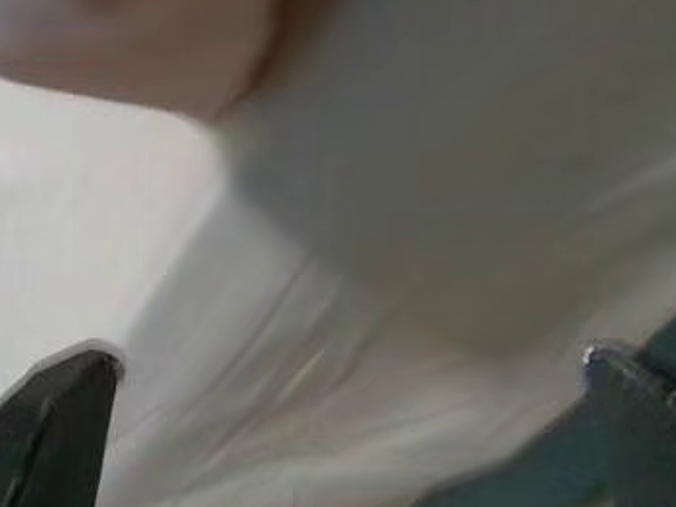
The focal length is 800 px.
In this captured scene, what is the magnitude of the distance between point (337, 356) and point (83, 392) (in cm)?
23.2

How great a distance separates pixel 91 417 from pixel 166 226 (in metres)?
0.193

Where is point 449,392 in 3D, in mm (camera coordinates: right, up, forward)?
(49, -61, 355)

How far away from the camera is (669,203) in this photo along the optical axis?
0.302 m

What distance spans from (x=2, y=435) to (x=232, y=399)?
0.256m

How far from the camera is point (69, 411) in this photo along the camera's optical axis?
3.54 inches

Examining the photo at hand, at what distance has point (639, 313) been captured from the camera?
342mm

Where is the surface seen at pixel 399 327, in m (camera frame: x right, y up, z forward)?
(0.024, -0.029, 0.321)

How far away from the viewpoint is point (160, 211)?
29.3 centimetres

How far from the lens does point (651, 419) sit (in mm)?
95

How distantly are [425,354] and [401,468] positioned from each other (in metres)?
0.075

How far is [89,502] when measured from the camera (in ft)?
0.319

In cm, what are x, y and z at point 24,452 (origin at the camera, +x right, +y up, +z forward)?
(-3.1, -2.0, 7.7)

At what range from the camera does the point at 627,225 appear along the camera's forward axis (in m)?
0.306

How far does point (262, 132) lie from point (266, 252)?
4.5 centimetres

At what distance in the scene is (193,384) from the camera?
31.9cm

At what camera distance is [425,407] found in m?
0.359
